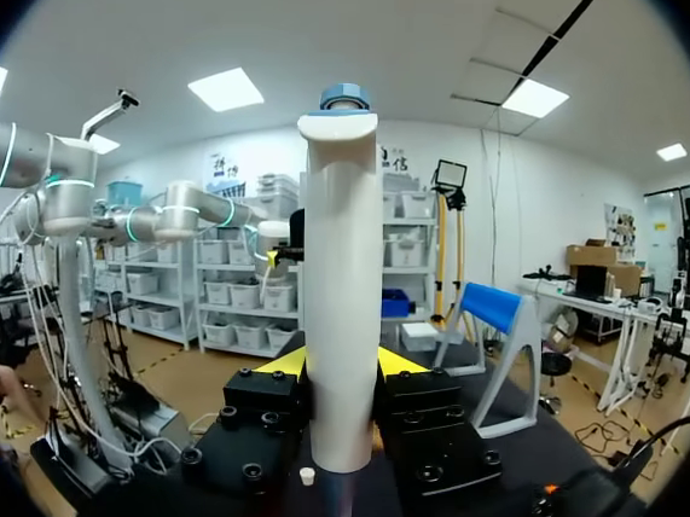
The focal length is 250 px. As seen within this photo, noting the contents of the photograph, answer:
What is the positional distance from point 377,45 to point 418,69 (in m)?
0.45

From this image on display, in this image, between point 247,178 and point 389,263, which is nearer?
point 389,263

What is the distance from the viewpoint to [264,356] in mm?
2393

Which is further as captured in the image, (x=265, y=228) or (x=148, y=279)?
(x=148, y=279)

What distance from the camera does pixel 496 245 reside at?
2.56 meters

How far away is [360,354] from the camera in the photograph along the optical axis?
0.07 m

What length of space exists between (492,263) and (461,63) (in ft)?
6.93

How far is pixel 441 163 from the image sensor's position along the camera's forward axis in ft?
5.93

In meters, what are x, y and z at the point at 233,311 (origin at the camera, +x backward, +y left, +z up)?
(-2.270, 1.074, -0.509)

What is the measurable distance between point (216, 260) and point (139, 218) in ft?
5.84

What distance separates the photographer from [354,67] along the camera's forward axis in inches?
67.14

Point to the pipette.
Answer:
(341,314)

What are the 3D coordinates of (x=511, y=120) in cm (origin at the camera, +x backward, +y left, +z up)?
(-218.0, -194.9, 160.7)

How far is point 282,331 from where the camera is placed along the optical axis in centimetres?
227.8

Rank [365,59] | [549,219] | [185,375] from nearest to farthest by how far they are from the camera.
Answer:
[365,59], [185,375], [549,219]

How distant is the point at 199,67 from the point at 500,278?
146.97 inches

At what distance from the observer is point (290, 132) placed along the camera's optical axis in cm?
273.3

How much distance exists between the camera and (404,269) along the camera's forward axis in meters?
2.14
